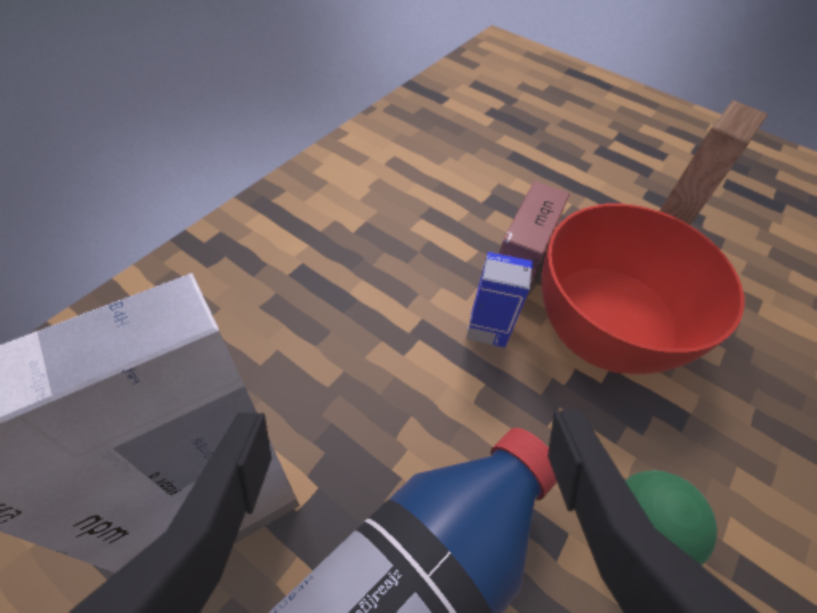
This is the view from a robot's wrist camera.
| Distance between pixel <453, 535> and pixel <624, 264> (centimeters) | 23 centimetres |
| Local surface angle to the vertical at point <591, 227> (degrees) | 9 deg |
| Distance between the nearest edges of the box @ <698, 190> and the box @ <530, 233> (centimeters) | 6 centimetres |
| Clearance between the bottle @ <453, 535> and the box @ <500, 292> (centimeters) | 6 centimetres |
